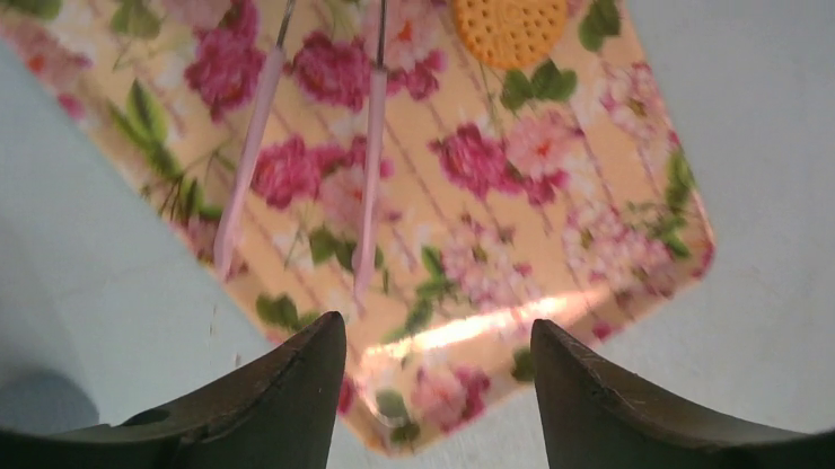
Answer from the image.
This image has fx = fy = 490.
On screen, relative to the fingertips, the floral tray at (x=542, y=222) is higher.
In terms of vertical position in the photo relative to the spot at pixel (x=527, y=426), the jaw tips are further up.
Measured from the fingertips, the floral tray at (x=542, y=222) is 12 cm away.
